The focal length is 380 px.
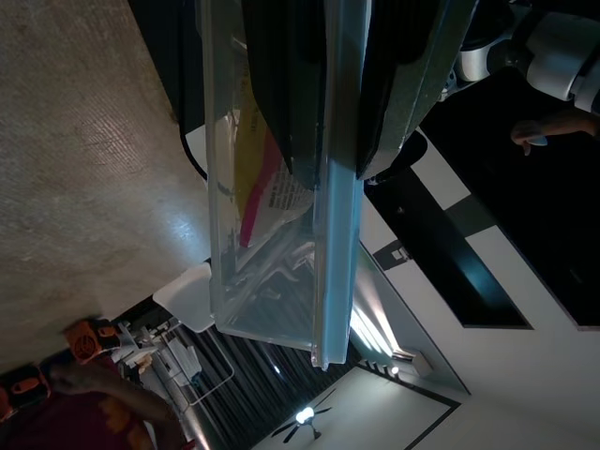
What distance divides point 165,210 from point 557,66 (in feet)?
1.442

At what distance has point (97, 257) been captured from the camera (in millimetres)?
490

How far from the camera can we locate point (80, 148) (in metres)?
0.296

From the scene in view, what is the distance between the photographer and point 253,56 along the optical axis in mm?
67

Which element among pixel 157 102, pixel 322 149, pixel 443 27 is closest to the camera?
pixel 443 27

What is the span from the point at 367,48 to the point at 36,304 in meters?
0.586

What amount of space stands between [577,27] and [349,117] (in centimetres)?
34.1

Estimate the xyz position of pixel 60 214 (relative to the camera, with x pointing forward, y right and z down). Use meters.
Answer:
(0.360, -0.229, -0.006)

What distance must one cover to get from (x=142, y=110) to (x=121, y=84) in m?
0.037

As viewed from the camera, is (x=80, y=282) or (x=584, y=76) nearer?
(x=584, y=76)

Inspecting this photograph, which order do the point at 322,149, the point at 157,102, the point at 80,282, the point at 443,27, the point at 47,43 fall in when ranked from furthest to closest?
the point at 80,282, the point at 157,102, the point at 47,43, the point at 322,149, the point at 443,27

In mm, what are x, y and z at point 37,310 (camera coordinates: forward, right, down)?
(526, -365, 125)

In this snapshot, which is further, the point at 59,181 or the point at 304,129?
the point at 59,181

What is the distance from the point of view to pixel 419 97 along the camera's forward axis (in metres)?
0.071

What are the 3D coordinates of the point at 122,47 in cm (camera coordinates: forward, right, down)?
(23.7, -11.2, -10.9)

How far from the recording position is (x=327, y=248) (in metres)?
0.113

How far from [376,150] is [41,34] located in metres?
0.213

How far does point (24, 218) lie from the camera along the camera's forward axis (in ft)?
1.095

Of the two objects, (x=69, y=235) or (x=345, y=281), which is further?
(x=69, y=235)

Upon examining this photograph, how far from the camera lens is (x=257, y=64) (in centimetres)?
6.7

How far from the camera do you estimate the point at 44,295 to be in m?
0.494

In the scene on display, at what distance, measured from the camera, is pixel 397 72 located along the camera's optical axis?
0.212 feet

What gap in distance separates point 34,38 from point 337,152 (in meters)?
0.205
